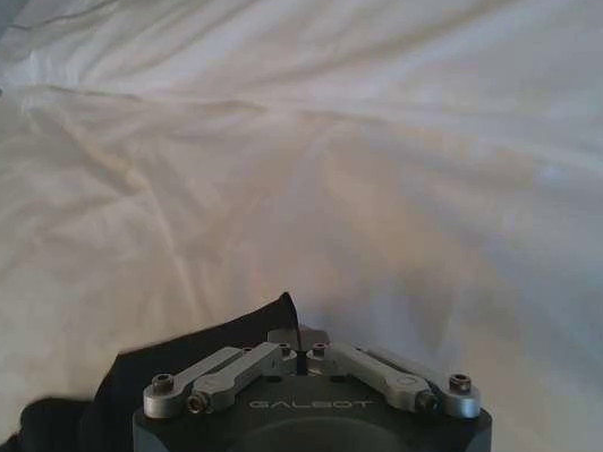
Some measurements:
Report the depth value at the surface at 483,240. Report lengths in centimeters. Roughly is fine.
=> 26cm
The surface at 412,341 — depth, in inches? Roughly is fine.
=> 10in
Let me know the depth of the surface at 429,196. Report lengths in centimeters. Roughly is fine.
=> 30cm
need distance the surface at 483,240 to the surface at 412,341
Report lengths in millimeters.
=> 71mm
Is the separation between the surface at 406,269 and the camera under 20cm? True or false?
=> false
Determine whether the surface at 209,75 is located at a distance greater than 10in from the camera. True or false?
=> true
